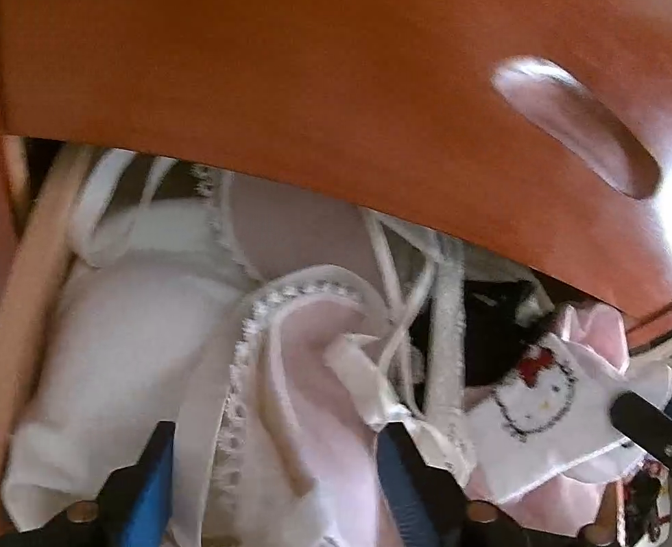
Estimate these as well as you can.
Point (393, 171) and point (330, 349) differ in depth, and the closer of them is point (393, 171).
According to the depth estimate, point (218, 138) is 4.6 in from the camera.
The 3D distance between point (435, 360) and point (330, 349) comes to 2.0 in.
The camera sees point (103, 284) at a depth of 5.6 in.
